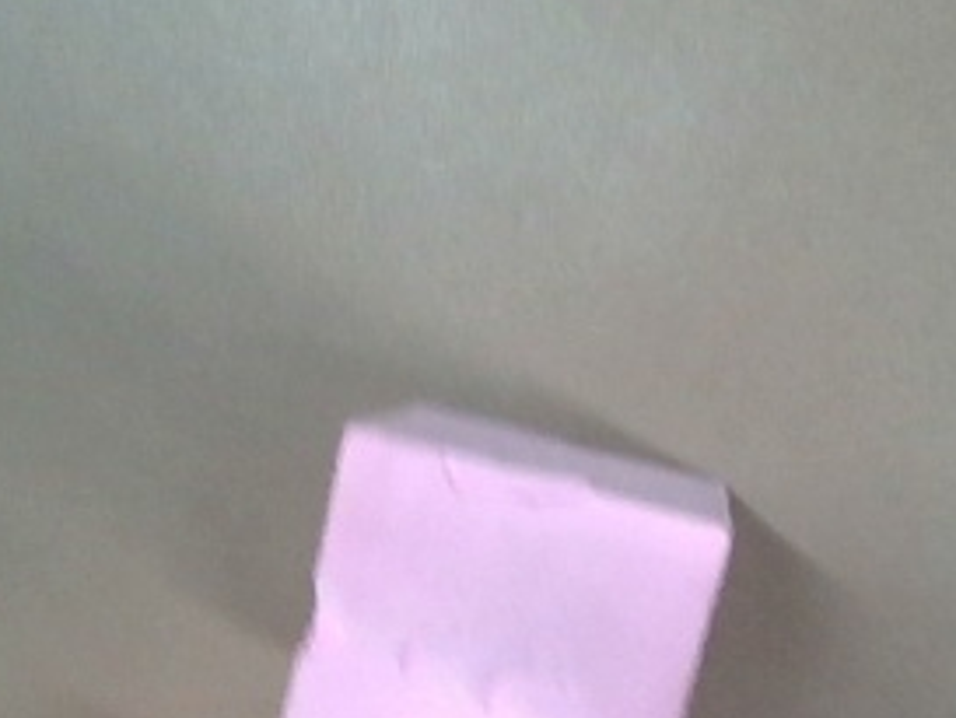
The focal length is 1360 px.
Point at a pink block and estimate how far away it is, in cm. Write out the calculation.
Pixel: (520, 583)
Endpoints: (315, 592), (692, 687)
Size in pixels = √((692 - 315)² + (687 - 592)²) = 389 px
Physical size ≈ 6.1 cm
Distance from the camera = focal length × physical size / size in pixels = 1360 × 6.1 / 389 = 21.3 cm
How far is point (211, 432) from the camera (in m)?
0.27
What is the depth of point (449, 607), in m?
0.21
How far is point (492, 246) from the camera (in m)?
0.26
